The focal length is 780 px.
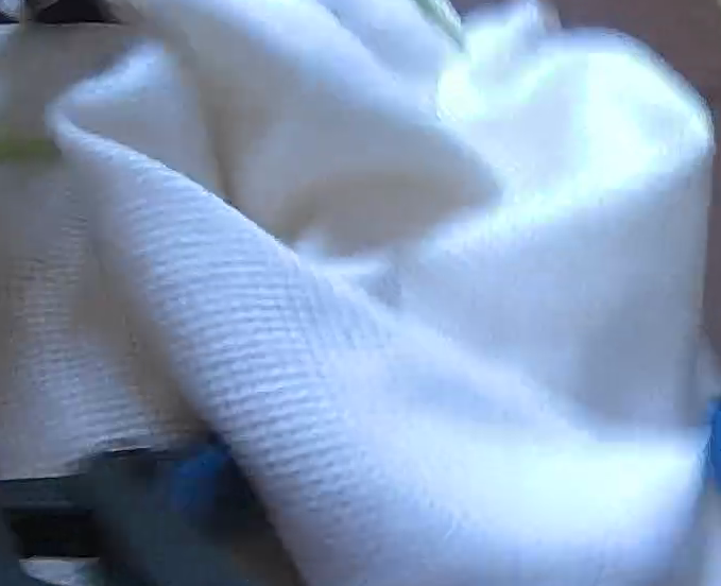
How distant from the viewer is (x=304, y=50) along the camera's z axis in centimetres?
14.8

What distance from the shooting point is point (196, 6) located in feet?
0.476

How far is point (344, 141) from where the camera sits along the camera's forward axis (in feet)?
0.489

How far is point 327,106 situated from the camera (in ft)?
0.490

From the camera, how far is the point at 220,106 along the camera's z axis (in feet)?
0.492

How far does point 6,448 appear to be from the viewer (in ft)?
0.444
